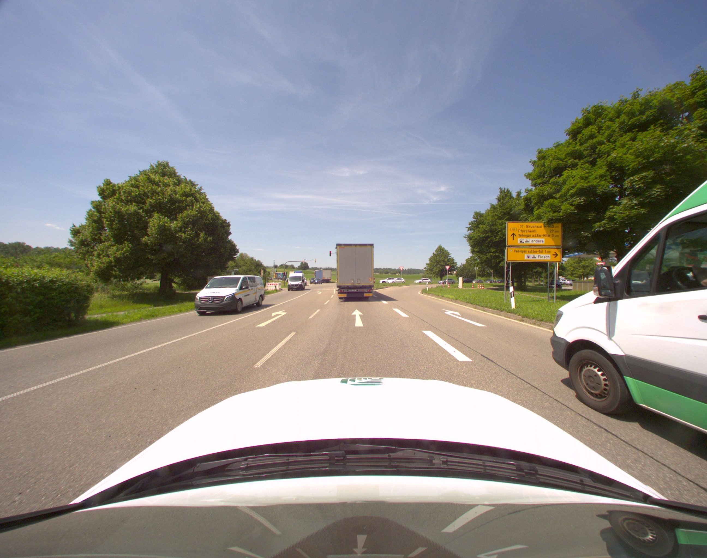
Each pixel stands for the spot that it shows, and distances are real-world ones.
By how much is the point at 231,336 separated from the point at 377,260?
12.0 metres

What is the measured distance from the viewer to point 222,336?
7.20 m

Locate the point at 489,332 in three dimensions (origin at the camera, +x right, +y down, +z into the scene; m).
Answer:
(3.73, 1.56, 7.55)

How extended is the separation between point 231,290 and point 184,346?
274 inches

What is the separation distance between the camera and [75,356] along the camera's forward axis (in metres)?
5.46

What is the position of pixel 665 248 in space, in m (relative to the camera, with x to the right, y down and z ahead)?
(2.72, -0.25, 2.34)

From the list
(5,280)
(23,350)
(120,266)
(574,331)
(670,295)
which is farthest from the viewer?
(120,266)

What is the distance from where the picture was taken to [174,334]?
7.61m

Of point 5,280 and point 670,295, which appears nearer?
point 670,295

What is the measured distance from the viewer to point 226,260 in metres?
24.2

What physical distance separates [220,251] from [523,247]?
21125 millimetres

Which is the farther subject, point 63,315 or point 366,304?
point 366,304

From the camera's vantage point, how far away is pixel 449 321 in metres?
9.55

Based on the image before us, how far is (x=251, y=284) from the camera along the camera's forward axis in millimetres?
14571

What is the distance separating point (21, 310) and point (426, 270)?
75276 mm

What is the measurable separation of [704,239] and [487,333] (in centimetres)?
561

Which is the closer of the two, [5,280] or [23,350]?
[23,350]

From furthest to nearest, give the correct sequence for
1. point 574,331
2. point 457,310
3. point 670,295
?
point 457,310 > point 574,331 > point 670,295

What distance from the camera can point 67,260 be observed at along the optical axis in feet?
76.9

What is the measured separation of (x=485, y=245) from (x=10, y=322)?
34.7 metres

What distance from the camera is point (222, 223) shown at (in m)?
24.7

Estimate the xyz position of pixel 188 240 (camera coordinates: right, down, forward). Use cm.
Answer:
(-1256, -265, 1952)

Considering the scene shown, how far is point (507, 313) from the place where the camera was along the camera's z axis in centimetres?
1065
